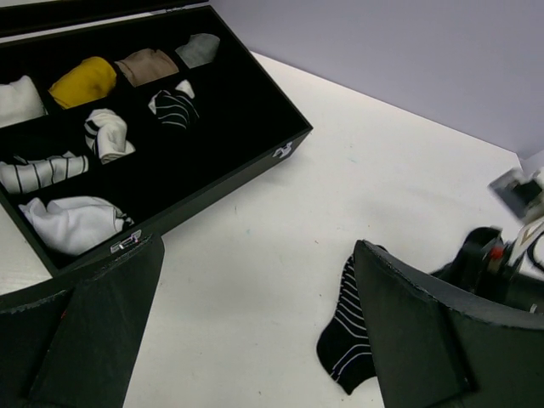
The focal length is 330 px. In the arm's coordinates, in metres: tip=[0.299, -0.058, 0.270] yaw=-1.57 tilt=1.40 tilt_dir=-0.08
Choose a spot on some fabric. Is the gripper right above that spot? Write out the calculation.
Fabric: at (146, 65)
Where the gripper would land: (167, 326)
Error right in the picture ~ -0.084 m
Error up in the picture ~ 0.306 m
Picture right, in the arm's axes = (cos(yaw), sin(yaw)) = (cos(-1.57), sin(-1.57)) = (0.001, -1.000)
Picture up, in the arm's axes = (-sin(yaw), cos(yaw)) = (1.000, 0.001)
Move = error right * picture right + error up * picture up = -0.084 * (0.001, -1.000) + 0.306 * (1.000, 0.001) = (0.306, 0.084) m
Goal = tip + move = (0.299, -0.058) + (0.306, 0.084) = (0.605, 0.026) m
Distance to move = sqrt(0.306**2 + 0.084**2) = 0.317 m
Lined up (within 0.02 m)? 0.317 >= 0.02, so no
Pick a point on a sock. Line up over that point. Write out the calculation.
Sock: at (106, 140)
Where the gripper would land: (167, 326)
Error right in the picture ~ -0.102 m
Error up in the picture ~ 0.177 m
Picture right, in the arm's axes = (cos(yaw), sin(yaw)) = (cos(-1.57), sin(-1.57)) = (0.001, -1.000)
Picture up, in the arm's axes = (-sin(yaw), cos(yaw)) = (1.000, 0.001)
Move = error right * picture right + error up * picture up = -0.102 * (0.001, -1.000) + 0.177 * (1.000, 0.001) = (0.177, 0.102) m
Goal = tip + move = (0.299, -0.058) + (0.177, 0.102) = (0.476, 0.044) m
Distance to move = sqrt(0.177**2 + 0.102**2) = 0.204 m
Already lined up (within 0.02 m)? 0.204 >= 0.02, so no
